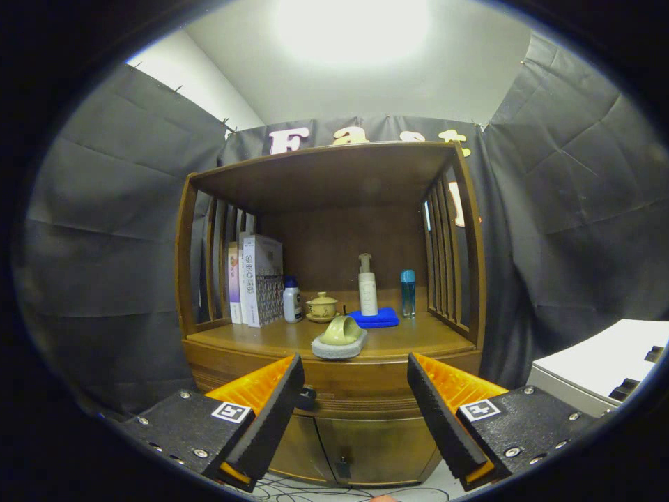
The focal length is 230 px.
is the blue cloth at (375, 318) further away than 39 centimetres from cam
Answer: Yes.
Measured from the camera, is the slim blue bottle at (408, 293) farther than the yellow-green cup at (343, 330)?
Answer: Yes.
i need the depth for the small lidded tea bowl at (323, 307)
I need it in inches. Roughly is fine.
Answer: Roughly 22 inches from the viewpoint.
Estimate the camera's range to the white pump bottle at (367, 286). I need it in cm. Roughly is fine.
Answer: The depth is 59 centimetres.
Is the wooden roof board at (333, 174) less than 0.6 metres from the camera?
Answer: Yes.
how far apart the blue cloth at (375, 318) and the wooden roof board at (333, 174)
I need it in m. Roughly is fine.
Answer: Somewhere around 0.38 metres.
